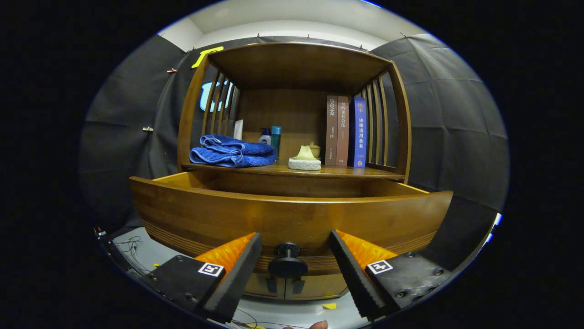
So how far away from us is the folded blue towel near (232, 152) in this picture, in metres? It's 0.311 metres away.
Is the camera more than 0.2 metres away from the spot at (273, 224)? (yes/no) no
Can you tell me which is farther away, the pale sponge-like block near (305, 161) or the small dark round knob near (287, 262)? The farther one is the pale sponge-like block.
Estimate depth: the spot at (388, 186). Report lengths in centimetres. It's about 30.8 centimetres away.
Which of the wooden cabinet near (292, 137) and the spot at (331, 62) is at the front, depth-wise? That would be the spot at (331, 62).
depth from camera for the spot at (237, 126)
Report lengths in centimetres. It's about 54.3 centimetres away.
